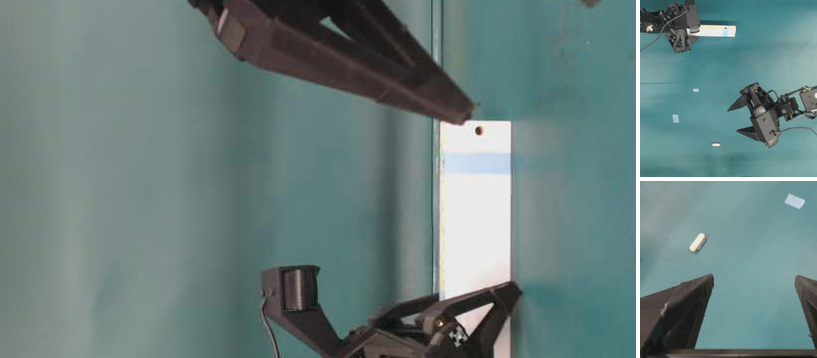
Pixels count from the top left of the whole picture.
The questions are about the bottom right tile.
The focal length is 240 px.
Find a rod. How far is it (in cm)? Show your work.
Position in the image: (697, 242)
Opposite edges: (692, 251), (704, 234)
Apparent size = √((704 − 692)² + (251 − 234)²) = 21 px
Actual size ≈ 2.7 cm
Depth = focal length × actual size ÷ apparent size = 240 × 2.7 ÷ 21 = 30.9 cm
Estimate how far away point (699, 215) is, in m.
0.307
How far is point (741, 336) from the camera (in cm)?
28.3
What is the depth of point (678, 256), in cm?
28.7
